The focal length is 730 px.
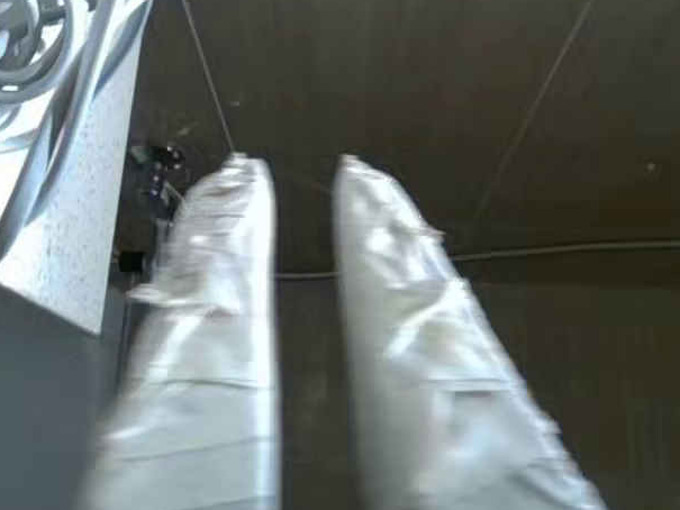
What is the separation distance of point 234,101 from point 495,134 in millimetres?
264

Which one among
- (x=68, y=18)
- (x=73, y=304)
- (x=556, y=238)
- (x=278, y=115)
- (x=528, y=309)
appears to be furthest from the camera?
(x=528, y=309)

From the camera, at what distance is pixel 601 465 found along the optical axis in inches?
48.42

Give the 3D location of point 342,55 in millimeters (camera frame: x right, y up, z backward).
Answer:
(-1, 172, -623)

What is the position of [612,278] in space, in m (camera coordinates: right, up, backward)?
(0.460, -0.038, -1.318)

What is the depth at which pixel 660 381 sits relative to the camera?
50.04 inches

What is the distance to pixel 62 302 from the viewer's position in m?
0.34

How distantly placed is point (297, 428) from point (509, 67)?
0.79 meters

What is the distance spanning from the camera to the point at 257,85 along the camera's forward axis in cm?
67.3

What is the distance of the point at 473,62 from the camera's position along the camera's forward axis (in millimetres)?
629

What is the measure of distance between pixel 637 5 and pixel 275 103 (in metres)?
0.32

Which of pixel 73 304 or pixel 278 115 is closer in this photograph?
pixel 73 304

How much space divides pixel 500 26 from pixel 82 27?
0.44 metres

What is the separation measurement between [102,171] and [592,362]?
42.17 inches

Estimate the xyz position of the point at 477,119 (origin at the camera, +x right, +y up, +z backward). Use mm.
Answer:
(130, 133, -725)

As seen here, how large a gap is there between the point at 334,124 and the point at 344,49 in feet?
0.42

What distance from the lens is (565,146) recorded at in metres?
0.77

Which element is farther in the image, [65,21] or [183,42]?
[183,42]

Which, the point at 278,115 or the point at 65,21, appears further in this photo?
the point at 278,115

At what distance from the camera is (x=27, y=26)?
21.3cm

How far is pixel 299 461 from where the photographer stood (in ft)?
4.03

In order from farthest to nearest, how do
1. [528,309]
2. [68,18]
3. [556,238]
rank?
1. [528,309]
2. [556,238]
3. [68,18]

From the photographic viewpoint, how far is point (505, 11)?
0.57 metres
